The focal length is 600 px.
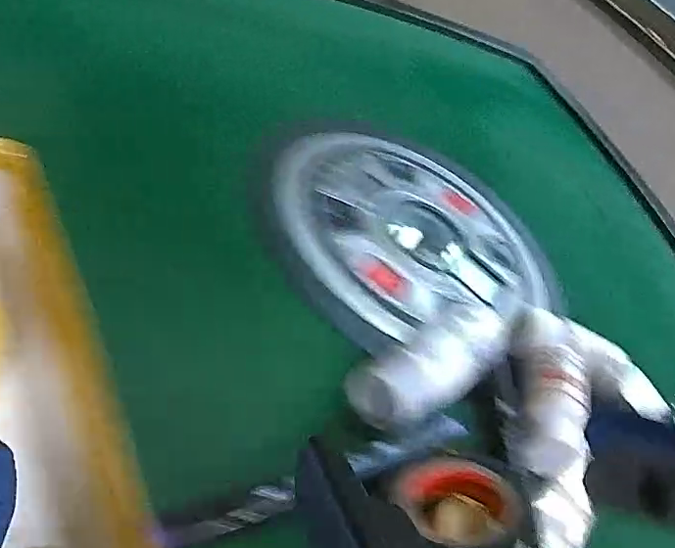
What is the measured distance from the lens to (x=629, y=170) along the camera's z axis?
0.685 meters

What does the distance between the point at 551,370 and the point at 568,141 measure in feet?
1.455

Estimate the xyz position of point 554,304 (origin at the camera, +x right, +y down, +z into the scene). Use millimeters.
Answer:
(150, 19, 396)

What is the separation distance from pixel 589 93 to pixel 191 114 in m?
1.384

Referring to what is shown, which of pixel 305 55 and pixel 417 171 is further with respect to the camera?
pixel 305 55

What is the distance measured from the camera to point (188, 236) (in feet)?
0.936

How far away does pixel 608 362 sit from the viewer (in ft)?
1.052

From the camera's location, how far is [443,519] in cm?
21.4

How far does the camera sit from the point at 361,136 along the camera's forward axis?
427 mm

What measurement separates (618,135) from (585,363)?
1288mm

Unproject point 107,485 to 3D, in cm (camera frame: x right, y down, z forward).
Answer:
(-6.4, 6.1, 15.7)

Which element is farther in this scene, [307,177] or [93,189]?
[307,177]

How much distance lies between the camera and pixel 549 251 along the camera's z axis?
0.444 meters

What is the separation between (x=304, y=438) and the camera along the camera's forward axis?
0.238 metres

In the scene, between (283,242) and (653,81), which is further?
(653,81)

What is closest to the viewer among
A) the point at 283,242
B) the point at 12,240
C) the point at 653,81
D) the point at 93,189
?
the point at 12,240

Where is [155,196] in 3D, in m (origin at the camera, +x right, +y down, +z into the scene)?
(-0.091, -0.040, 0.295)

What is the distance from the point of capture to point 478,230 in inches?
16.20

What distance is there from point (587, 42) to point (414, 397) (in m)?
1.512

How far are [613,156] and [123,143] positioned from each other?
2.000ft

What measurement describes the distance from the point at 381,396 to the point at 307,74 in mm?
305

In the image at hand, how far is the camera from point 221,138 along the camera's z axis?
354 millimetres

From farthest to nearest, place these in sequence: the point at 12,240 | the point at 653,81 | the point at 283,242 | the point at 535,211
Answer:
the point at 653,81, the point at 535,211, the point at 283,242, the point at 12,240
